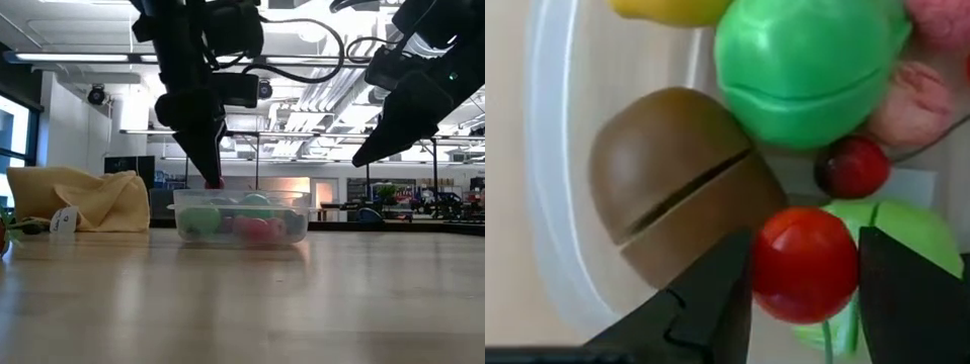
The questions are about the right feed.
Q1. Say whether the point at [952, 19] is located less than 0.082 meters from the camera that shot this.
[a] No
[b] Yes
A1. [a]

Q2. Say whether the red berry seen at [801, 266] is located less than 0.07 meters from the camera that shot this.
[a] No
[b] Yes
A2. [a]

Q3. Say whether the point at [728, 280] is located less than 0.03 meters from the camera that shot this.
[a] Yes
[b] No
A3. [b]

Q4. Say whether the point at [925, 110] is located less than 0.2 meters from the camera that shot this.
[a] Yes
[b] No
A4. [a]

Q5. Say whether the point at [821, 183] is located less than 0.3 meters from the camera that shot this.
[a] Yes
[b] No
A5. [a]

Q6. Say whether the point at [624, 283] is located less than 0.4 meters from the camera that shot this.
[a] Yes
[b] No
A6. [a]

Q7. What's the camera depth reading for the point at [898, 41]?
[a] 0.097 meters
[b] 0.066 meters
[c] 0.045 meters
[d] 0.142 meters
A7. [d]

